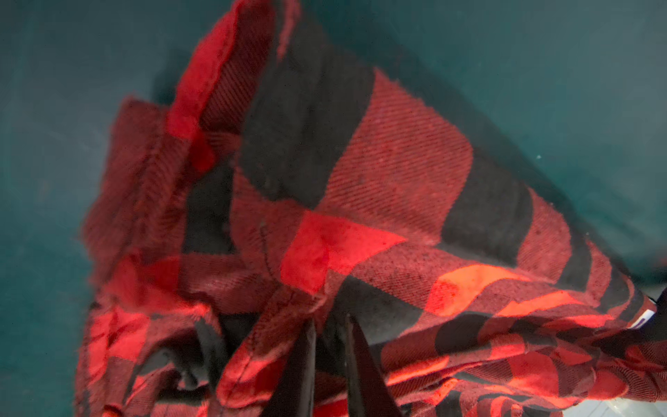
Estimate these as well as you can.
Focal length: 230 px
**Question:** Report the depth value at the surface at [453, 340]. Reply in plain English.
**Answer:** In this image, the depth of the surface at [453, 340] is roughly 13 centimetres.

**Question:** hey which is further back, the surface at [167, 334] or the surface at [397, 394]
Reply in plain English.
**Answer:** Measured from the camera, the farther of the surface at [167, 334] and the surface at [397, 394] is the surface at [397, 394].

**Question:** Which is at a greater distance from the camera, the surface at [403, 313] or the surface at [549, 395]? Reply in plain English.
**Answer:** Of the surface at [403, 313] and the surface at [549, 395], the one farther from the camera is the surface at [549, 395].

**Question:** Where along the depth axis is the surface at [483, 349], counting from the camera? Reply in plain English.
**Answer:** From where the picture was taken, the surface at [483, 349] is about 13 centimetres away.

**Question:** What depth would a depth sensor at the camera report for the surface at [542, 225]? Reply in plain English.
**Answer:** Relative to the camera, the surface at [542, 225] sits at a depth of 9 centimetres.

